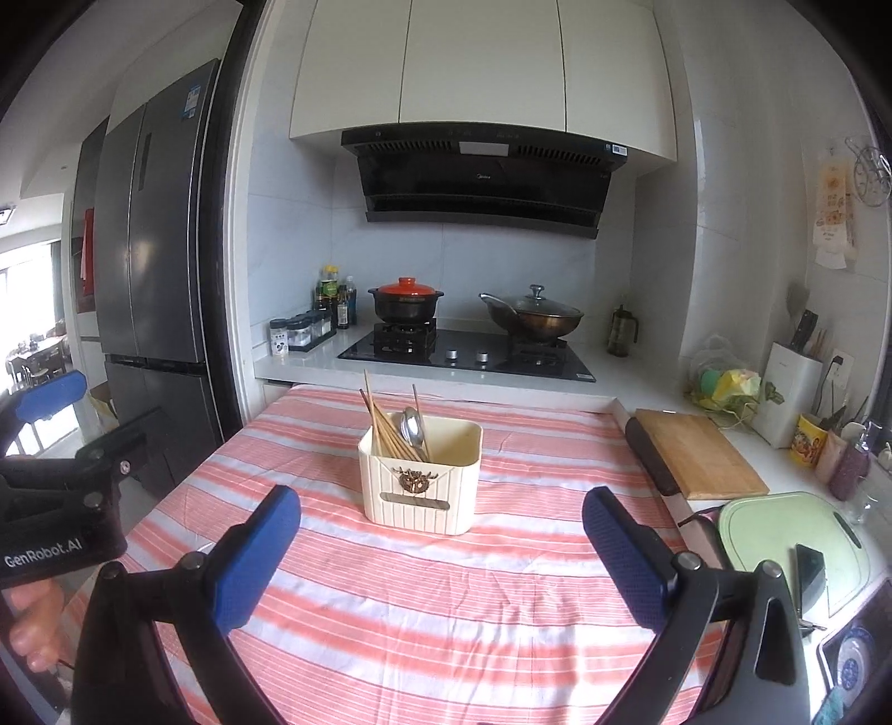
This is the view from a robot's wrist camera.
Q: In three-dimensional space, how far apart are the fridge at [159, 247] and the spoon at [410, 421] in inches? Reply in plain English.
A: It's about 40.3 inches.
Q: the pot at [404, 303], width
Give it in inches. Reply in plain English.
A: I'd say 7.8 inches.
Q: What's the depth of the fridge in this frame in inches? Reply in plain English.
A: Roughly 29.9 inches.
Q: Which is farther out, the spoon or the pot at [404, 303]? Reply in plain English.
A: The pot is the farther one.
